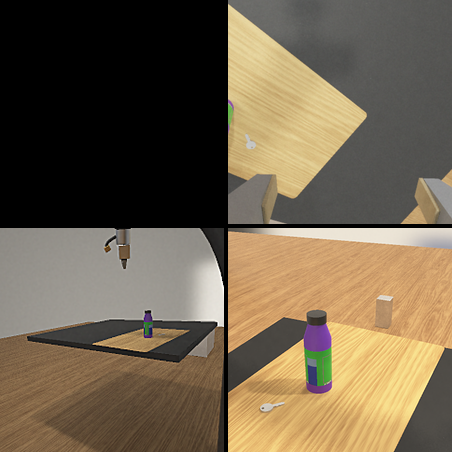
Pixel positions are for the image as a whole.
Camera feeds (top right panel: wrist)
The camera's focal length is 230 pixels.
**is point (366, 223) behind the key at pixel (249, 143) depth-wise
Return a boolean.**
true

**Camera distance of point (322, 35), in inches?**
Around 16.1 in.

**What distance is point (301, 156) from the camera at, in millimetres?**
503 mm, roughly.

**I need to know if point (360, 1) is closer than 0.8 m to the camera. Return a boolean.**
true

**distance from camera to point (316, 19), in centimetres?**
Depth: 39.6 cm.

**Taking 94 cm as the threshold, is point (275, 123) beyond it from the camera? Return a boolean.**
false

